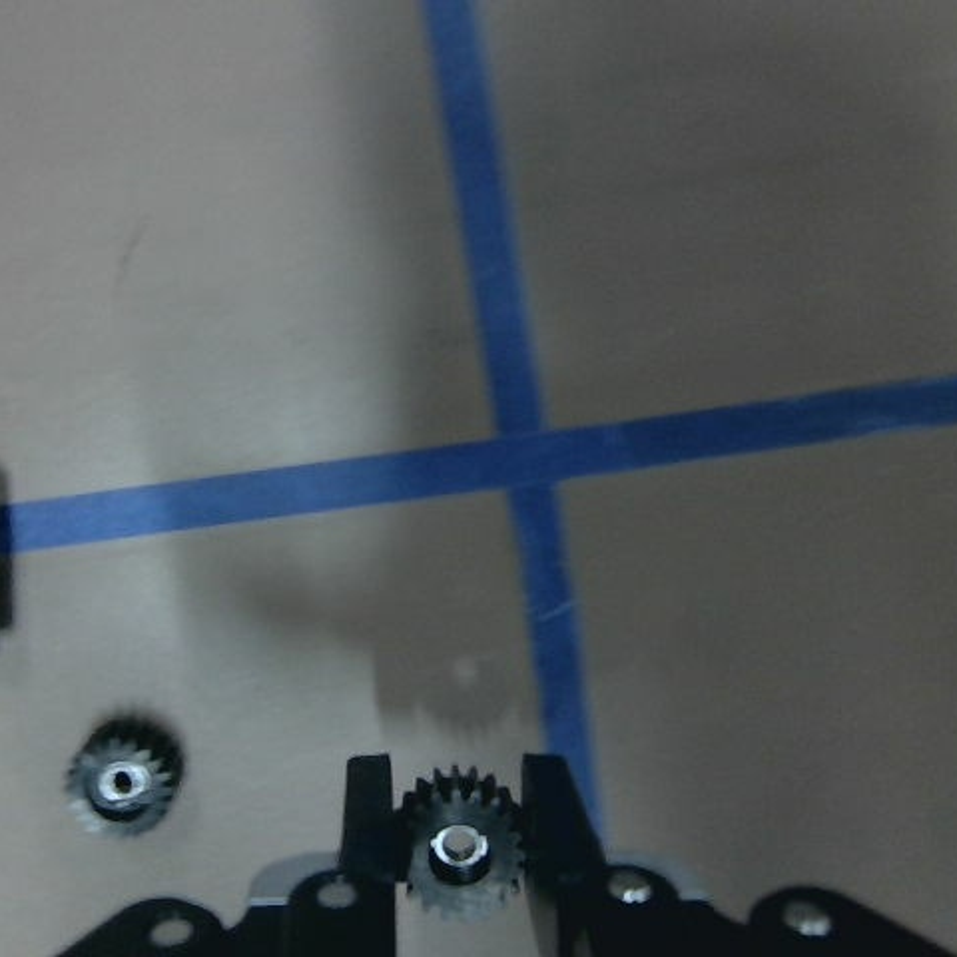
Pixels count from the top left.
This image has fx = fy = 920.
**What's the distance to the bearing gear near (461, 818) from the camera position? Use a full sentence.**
The range from the camera to the bearing gear near (461, 818) is 14.2 centimetres.

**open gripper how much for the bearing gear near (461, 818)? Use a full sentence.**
To fit around the bearing gear near (461, 818), the fingers should spread 1.6 centimetres.

